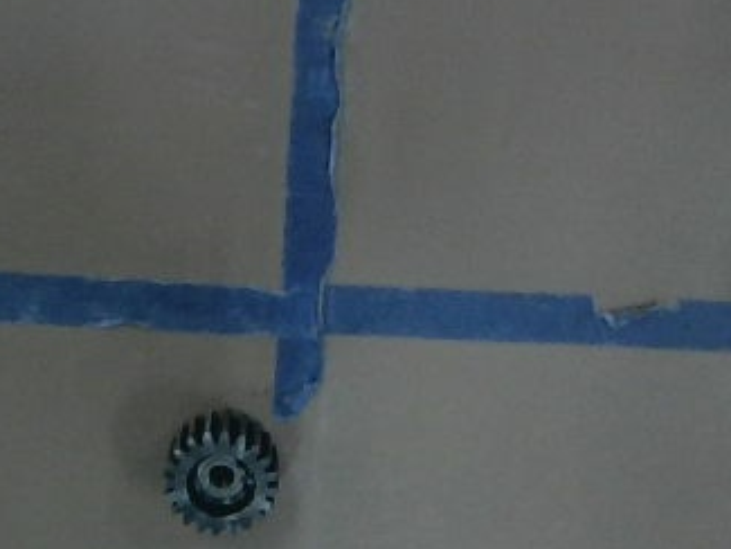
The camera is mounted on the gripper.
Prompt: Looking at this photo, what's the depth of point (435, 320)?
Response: 20.3 centimetres

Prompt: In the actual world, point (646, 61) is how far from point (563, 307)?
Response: 4.8 centimetres

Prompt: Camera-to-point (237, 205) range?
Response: 19.4 centimetres

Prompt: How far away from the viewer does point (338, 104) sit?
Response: 19.0 centimetres

